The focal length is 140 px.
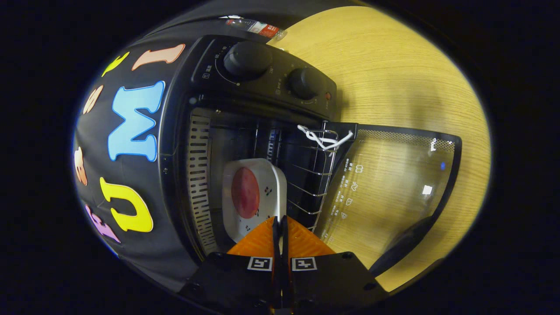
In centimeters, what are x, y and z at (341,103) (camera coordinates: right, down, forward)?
(8.4, -9.4, 17.8)

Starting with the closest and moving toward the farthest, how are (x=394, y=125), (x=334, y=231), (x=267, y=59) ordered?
(x=267, y=59) → (x=394, y=125) → (x=334, y=231)

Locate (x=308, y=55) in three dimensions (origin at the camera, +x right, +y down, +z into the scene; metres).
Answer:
(0.055, -0.264, 0.224)

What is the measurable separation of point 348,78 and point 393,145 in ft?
0.445

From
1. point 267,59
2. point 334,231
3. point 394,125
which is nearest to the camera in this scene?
point 267,59

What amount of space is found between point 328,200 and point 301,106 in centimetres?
14.7

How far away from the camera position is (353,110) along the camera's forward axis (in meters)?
0.165

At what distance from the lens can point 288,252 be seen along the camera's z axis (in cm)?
7.4

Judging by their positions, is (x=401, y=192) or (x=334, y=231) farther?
(x=334, y=231)

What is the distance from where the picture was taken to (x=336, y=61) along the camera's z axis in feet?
0.580

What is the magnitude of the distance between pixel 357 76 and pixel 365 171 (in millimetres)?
161

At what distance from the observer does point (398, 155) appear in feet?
0.398

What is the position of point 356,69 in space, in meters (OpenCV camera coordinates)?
(0.114, -0.161, 0.153)

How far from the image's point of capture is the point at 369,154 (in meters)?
0.150

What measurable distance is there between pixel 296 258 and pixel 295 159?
5.58 inches

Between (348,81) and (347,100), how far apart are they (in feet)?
0.133

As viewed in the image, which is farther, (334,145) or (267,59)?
(334,145)

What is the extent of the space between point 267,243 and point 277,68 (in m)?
0.170

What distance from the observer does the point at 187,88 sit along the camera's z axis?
7.1cm

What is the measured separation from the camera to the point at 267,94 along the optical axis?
10.7cm

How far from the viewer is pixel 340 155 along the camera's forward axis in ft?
0.472

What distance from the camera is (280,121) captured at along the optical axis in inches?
5.43

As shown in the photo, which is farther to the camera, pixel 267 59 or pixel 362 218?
pixel 362 218
